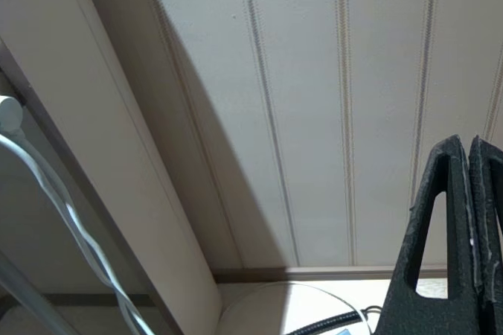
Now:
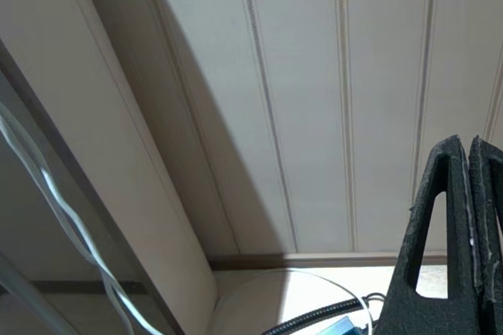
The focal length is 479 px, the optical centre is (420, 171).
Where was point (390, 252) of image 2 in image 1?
[388, 265]
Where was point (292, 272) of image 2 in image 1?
[293, 285]
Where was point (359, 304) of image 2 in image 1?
[358, 317]
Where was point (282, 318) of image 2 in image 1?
[284, 330]
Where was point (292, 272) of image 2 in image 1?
[294, 285]
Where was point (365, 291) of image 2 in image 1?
[364, 304]
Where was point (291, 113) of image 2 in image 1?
[294, 137]
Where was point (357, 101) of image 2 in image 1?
[357, 127]
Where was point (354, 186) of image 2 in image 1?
[354, 204]
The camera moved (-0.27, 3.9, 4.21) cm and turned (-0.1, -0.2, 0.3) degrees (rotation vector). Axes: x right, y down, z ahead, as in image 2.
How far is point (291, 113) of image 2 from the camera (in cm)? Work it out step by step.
Match in image 1: (294, 137)
Lens distortion: small
With the camera's turn undone = (294, 137) rotated by (0.1, 0.2, -0.3) degrees = (296, 137)
Parallax in y = 137 - 113 = 24 px
Pixels from centre = 137 - 171 = -34 px
Depth = (focal length × move down - pixels from centre × move ahead) / parallax = (479 × 3.9 - (-34) × 4.21) / 24 = (1868.1 - (-143.14)) / 24 = 2011.24 / 24 = 83.8 cm
